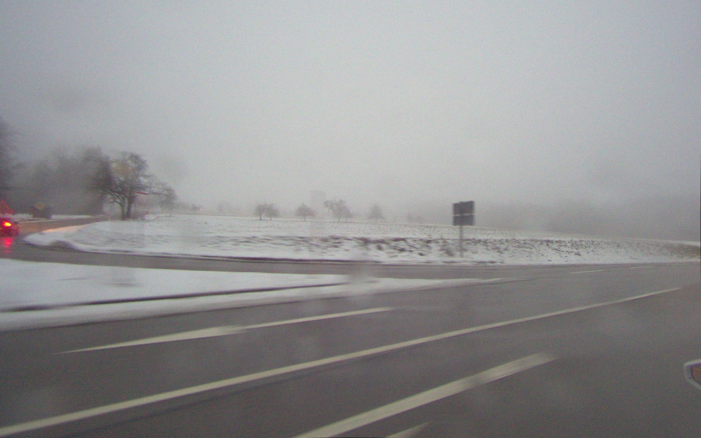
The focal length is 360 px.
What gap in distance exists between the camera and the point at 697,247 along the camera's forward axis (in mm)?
37378

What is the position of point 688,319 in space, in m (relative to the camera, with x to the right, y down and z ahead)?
(6.04, 1.69, 6.47)

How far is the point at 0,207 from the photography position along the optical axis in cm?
2809

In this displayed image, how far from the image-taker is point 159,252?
16.5 metres

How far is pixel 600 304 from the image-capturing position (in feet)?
25.6

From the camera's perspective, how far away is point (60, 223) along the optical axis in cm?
3057

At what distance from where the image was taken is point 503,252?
78.4ft

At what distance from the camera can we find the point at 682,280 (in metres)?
11.5

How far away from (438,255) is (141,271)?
14.9m

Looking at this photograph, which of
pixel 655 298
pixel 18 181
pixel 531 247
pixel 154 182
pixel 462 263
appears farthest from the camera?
pixel 18 181

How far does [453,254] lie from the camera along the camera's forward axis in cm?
2162

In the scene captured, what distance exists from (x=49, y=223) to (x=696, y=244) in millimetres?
62722

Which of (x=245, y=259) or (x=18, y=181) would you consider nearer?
(x=245, y=259)

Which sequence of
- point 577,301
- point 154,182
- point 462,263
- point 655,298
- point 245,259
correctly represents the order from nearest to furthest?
point 577,301, point 655,298, point 245,259, point 462,263, point 154,182

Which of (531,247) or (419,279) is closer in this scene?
(419,279)

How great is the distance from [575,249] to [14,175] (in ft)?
145

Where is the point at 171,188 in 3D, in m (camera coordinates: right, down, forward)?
(-9.83, -1.72, 19.44)

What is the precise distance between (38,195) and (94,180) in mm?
16015

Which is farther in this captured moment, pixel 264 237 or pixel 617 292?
pixel 264 237

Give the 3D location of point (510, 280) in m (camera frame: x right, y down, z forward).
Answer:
(4.91, 1.75, 11.22)

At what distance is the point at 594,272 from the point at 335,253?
11.0m

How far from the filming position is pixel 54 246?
720 inches

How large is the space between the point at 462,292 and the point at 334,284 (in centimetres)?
315
